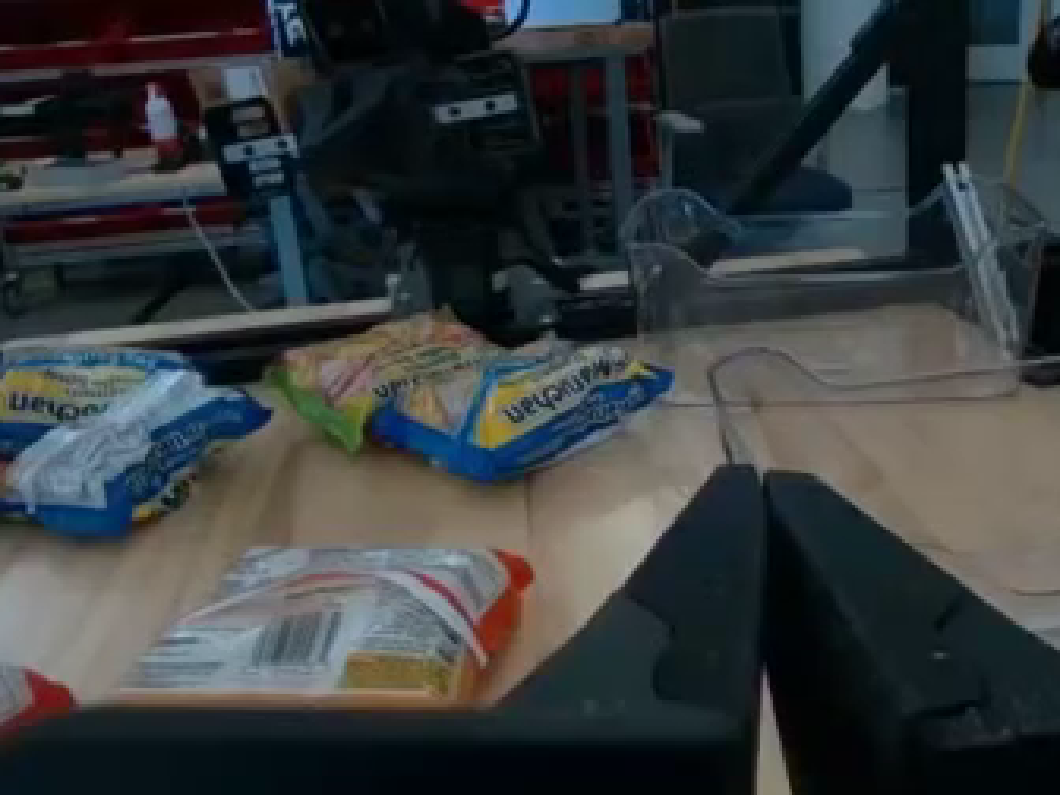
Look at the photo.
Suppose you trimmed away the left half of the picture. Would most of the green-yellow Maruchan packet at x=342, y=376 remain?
No.
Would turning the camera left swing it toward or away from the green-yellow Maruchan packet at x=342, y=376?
Toward.
